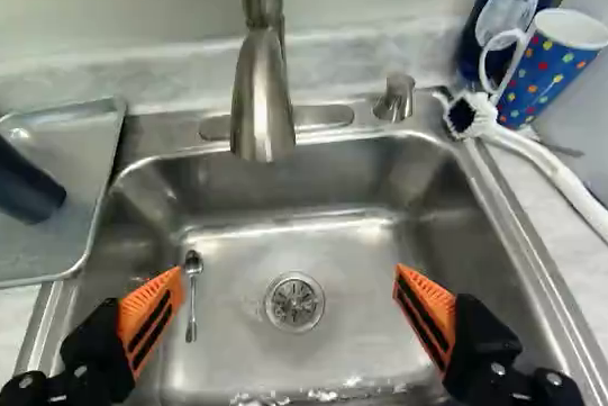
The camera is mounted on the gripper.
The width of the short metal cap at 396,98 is 5.0 cm.
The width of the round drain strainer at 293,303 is 11.0 cm.
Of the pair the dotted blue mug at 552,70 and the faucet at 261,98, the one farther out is the dotted blue mug.
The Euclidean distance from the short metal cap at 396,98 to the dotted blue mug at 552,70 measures 18.6 cm.
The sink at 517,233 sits 34.2 cm from the camera.
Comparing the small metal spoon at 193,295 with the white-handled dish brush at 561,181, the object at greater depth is the small metal spoon.
